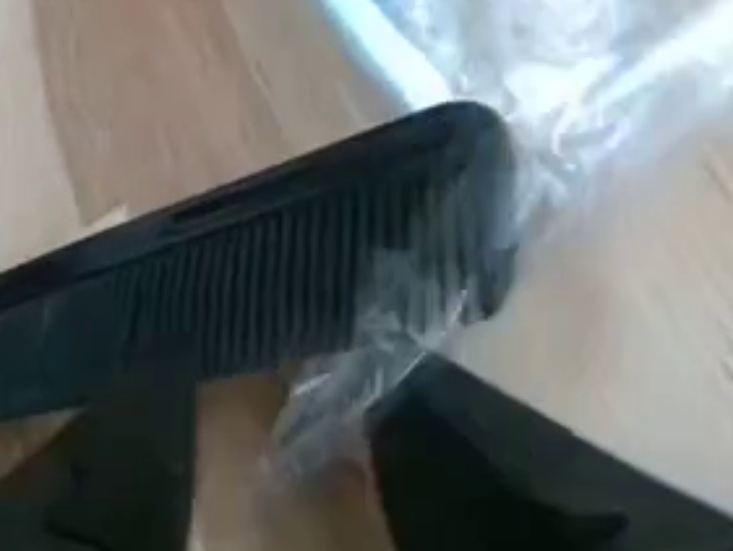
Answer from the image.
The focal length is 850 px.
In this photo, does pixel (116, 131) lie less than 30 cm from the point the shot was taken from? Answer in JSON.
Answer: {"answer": true}
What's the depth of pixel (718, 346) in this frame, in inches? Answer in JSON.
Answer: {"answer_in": 4}
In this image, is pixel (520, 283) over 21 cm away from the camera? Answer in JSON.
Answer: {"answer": false}
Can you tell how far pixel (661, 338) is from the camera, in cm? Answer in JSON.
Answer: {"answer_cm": 11}
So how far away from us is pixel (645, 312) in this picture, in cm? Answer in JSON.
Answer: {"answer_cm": 11}
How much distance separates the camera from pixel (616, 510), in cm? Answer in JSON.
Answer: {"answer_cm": 7}
